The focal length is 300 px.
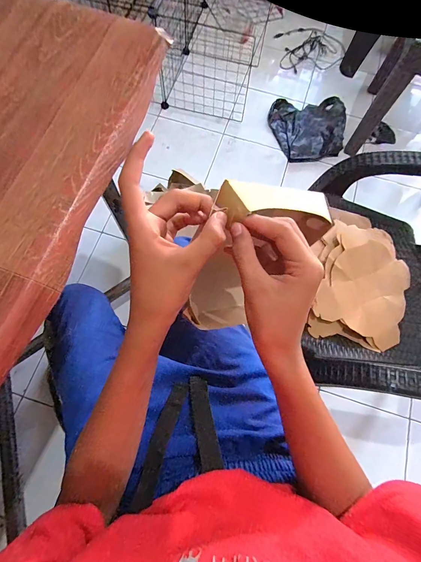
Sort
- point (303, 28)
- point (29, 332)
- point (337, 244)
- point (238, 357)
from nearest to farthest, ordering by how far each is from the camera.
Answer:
point (29, 332), point (238, 357), point (337, 244), point (303, 28)

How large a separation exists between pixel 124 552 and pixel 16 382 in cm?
88.0

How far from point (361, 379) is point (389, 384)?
4.8cm

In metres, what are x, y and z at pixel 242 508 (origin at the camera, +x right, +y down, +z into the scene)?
(0.032, 0.224, 0.292)

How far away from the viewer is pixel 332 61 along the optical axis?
1.484 meters

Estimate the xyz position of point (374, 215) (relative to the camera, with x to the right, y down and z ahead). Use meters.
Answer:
(0.500, -0.198, 0.901)

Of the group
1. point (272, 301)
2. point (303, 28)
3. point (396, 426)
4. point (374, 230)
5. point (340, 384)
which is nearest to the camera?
point (272, 301)

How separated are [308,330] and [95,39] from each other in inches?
26.05

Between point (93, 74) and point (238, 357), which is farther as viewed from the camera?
point (238, 357)

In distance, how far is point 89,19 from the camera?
0.375 m

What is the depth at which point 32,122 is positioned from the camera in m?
0.336

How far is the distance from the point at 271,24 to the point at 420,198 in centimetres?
115.3

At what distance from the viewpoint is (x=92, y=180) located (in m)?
0.317

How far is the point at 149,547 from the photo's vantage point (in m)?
0.260

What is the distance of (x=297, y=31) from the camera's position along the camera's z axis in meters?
1.523

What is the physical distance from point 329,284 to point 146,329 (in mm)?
566

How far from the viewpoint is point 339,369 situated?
61.0cm

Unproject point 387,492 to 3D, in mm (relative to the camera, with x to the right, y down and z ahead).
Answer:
(162, 194, 271)

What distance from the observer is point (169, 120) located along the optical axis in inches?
51.72

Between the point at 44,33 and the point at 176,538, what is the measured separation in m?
0.581

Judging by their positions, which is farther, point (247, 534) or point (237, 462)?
point (237, 462)

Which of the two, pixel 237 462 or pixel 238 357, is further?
pixel 238 357

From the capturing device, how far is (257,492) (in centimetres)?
30.6
